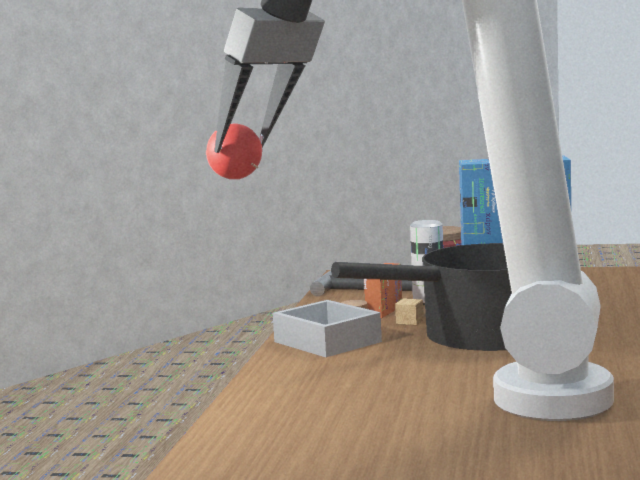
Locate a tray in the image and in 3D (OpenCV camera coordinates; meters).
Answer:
(328, 335), at (0.012, 0.134, 1.567)

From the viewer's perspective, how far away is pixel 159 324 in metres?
4.63

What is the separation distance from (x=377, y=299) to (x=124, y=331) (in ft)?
9.49

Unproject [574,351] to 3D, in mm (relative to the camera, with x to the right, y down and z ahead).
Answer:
(286, 125, 1256)

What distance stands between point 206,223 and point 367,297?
305.8 cm

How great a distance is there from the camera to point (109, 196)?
4394mm

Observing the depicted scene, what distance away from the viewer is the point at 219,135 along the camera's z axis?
1.34 meters

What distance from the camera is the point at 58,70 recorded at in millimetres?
4176

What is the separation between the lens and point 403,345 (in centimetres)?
160.8

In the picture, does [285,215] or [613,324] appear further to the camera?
[285,215]

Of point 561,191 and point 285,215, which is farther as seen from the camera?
point 285,215

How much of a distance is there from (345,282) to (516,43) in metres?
0.81

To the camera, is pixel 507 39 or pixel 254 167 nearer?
pixel 507 39

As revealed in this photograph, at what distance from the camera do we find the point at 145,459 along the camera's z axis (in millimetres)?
3337

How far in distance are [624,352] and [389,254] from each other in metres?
4.17

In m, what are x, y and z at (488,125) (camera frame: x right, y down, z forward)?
(0.191, -0.130, 1.268)

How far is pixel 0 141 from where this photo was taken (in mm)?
4026

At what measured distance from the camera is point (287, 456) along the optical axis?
1205 mm
